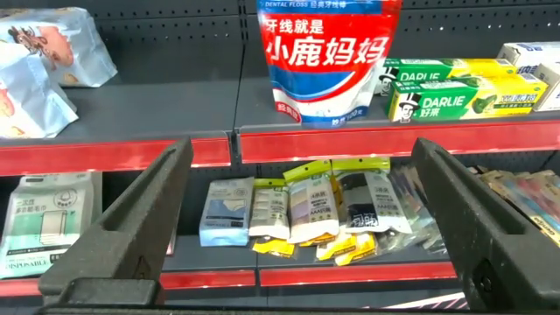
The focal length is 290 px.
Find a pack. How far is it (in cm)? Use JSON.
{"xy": [327, 38], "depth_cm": 30.3}
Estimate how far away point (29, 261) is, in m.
0.657
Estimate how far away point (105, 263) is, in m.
0.067
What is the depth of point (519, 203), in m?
0.850
